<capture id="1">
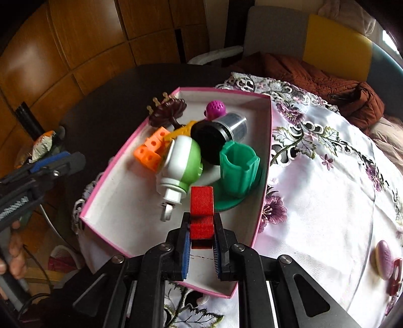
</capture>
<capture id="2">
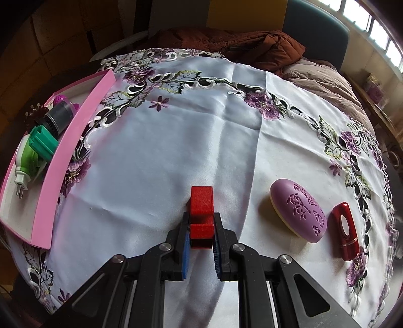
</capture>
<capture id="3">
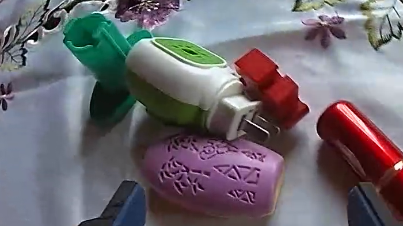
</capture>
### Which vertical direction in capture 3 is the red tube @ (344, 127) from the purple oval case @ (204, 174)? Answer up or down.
up

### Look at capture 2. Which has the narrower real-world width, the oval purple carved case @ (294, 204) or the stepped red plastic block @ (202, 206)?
the stepped red plastic block

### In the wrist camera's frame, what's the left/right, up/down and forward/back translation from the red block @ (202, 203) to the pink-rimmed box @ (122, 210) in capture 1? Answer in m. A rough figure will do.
left: 0.10 meters, down: 0.02 meters, forward: 0.07 meters

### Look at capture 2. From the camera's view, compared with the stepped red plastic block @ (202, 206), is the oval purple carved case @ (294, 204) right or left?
right

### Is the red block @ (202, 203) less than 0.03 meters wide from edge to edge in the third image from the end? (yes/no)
yes

